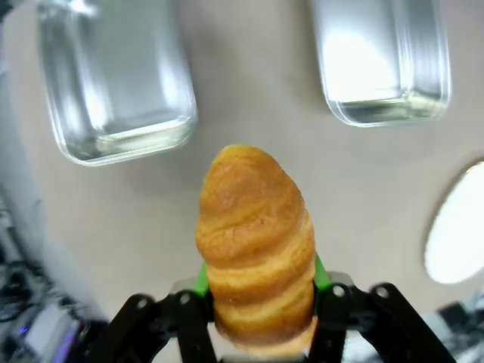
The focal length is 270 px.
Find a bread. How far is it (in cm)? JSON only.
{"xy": [254, 236], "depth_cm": 9.7}
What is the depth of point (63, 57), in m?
0.205
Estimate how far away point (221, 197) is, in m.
0.098
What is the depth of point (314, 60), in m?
0.242
